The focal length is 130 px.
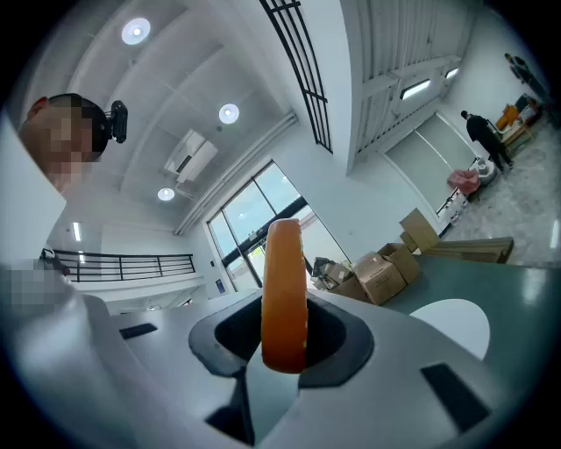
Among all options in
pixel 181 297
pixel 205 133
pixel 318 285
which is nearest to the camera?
pixel 318 285

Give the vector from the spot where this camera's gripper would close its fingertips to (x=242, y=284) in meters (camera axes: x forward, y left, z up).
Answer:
(3.742, 1.219, -1.863)

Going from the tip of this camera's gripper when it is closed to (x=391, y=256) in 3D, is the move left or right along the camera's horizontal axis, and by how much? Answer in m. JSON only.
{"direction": "right", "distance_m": 1.655}

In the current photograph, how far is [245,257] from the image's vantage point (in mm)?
3936

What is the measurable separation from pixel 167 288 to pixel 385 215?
20.075ft

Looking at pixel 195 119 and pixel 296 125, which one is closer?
pixel 195 119

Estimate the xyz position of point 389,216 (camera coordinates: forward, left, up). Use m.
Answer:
(2.483, -2.421, 0.165)

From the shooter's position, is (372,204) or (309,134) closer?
(372,204)

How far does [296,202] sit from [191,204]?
13.448 feet

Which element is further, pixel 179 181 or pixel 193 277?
pixel 193 277

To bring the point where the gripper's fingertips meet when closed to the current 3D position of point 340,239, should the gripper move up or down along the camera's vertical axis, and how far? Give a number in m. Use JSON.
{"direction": "down", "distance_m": 0.324}

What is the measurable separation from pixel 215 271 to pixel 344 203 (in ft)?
14.190

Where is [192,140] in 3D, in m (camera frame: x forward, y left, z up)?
(2.780, 2.358, 2.194)

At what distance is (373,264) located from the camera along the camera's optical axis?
196.1 cm

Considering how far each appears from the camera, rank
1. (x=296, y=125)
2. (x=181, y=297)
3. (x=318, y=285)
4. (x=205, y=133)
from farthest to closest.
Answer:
1. (x=181, y=297)
2. (x=296, y=125)
3. (x=205, y=133)
4. (x=318, y=285)

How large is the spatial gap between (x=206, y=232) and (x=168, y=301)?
3.812 meters

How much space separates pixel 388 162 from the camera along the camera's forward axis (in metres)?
2.594

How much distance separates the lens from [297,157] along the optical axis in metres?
3.575

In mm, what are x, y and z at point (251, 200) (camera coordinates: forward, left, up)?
(4218, 989, 755)

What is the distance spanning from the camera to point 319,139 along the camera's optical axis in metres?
3.141

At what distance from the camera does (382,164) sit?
265.5cm

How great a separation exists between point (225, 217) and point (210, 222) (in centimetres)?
82.7

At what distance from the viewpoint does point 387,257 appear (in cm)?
169.8

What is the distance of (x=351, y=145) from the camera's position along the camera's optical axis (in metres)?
1.922

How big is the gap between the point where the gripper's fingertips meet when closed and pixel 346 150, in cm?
272.0

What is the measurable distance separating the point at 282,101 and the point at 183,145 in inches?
117.16

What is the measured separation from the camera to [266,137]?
3526 millimetres
